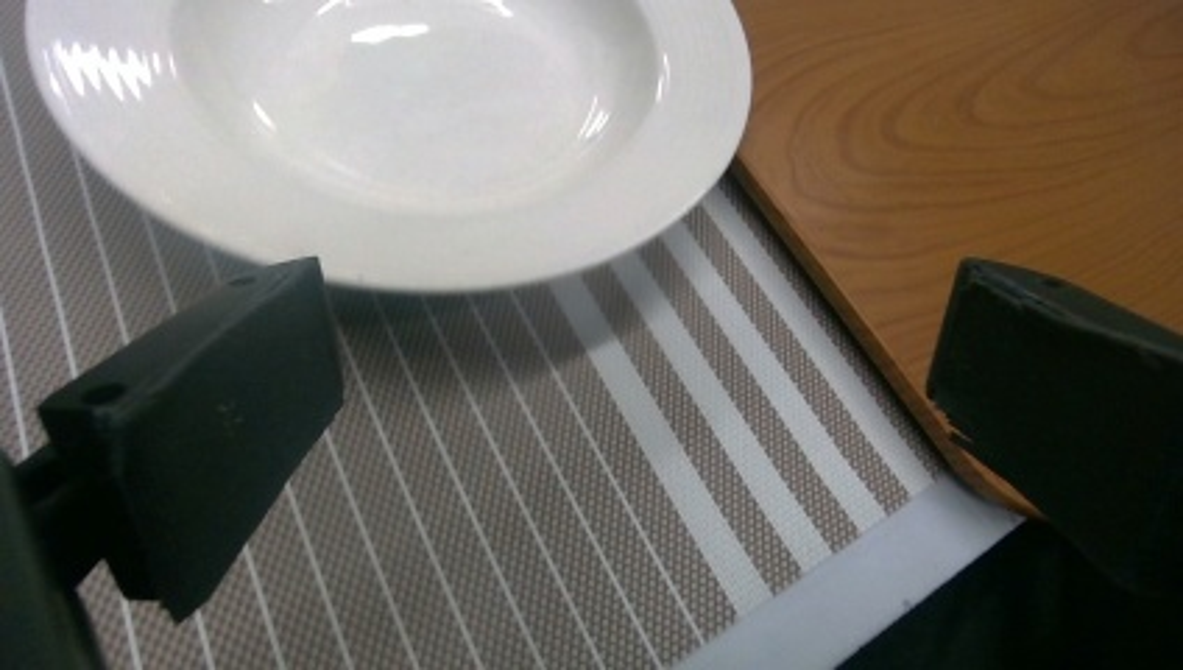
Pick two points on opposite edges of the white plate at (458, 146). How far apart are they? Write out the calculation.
Physical size: about 17.3 cm
Opposite edges: (79, 145), (735, 145)
Size in the image = 735 - 79 = 656 px
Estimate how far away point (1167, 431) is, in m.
0.060
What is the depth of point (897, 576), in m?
0.170
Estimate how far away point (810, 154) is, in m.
0.237
